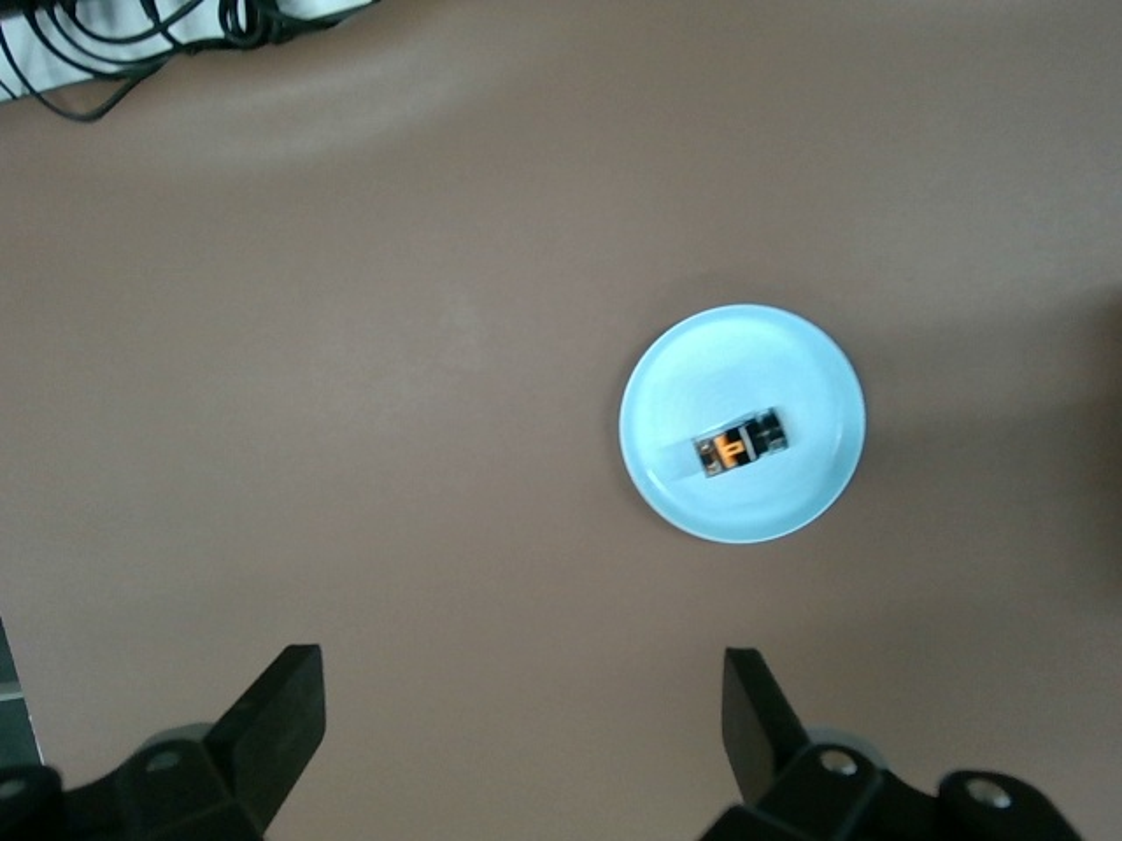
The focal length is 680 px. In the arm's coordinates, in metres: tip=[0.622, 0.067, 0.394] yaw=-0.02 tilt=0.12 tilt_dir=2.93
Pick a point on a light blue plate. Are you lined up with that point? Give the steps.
Light blue plate: pixel (730, 363)
Spot straight below the gripper: (612, 471)
Error right in the image: about 0.094 m
Error up in the image: about 0.087 m
Image right, in the arm's axes = (cos(yaw), sin(yaw)) = (cos(-0.02), sin(-0.02)) = (1.000, -0.020)
Image up, in the arm's axes = (-sin(yaw), cos(yaw)) = (0.020, 1.000)
Move = error right * image right + error up * image up = 0.094 * (1.000, -0.020) + 0.087 * (0.020, 1.000) = (0.096, 0.085) m
Goal = tip + move = (0.622, 0.067) + (0.096, 0.085) = (0.718, 0.152) m
Length of the move = sqrt(0.096^2 + 0.085^2) = 0.128 m
Lined up (within 0.02 m)? 0.128 >= 0.02, so no
